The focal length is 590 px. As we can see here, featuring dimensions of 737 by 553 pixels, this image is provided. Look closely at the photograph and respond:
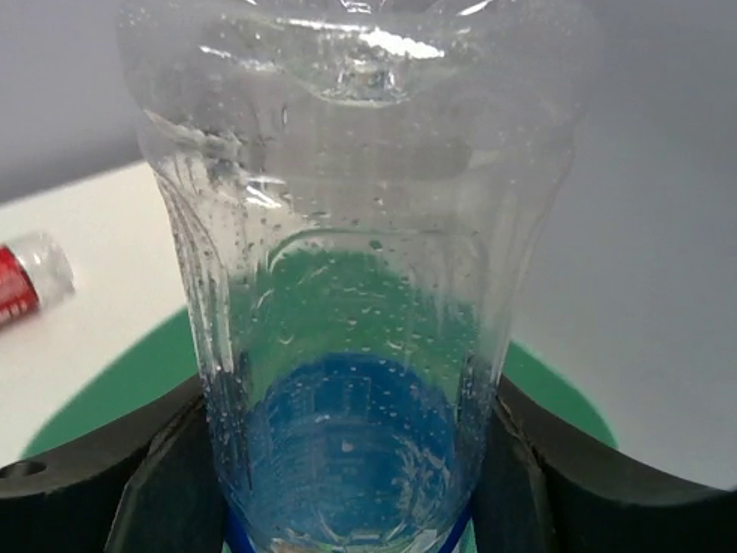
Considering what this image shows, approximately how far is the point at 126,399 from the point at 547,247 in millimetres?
318

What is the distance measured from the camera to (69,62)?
0.670 m

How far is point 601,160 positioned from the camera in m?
0.385

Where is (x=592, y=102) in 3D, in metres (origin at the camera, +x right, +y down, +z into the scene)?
(0.143, -0.111, 0.375)

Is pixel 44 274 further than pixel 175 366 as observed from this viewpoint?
Yes

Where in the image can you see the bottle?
[358, 323]

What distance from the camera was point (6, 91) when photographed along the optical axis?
64.6cm

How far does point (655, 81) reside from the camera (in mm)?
339

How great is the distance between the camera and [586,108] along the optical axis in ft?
1.243

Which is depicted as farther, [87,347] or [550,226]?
[87,347]

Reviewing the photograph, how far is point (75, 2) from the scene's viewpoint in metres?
0.637

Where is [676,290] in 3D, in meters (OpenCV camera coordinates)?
(0.201, 0.009, 0.375)

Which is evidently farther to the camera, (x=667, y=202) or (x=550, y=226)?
(x=550, y=226)

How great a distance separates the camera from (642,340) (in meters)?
0.410

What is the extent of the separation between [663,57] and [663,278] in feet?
0.451

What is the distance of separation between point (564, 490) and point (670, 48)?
13.13 inches

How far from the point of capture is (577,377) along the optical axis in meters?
0.470

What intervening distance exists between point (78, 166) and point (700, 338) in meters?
0.720
